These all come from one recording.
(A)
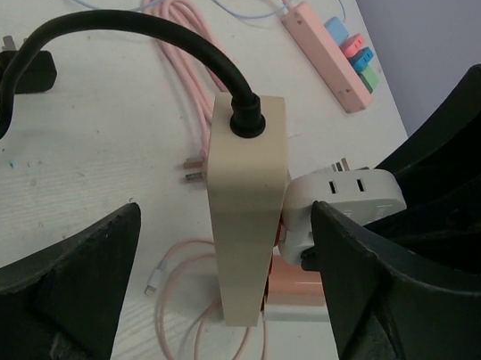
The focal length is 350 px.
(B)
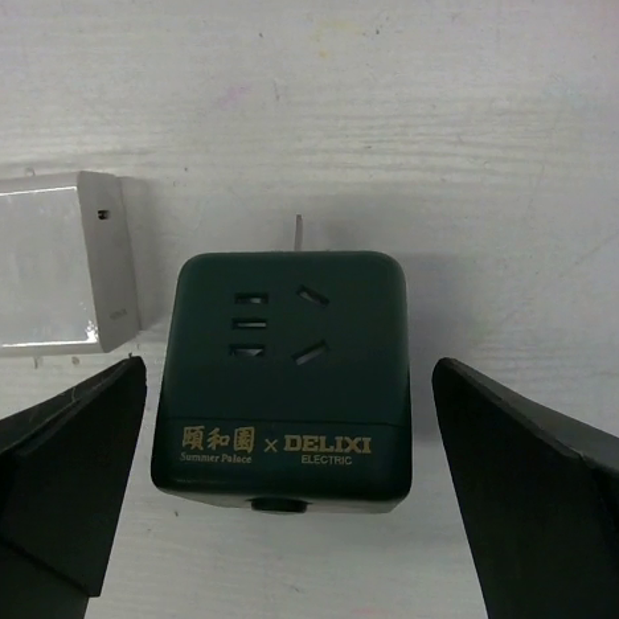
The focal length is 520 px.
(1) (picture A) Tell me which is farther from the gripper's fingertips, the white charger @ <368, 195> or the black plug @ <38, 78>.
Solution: black plug
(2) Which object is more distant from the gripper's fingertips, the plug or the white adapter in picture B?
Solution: white adapter
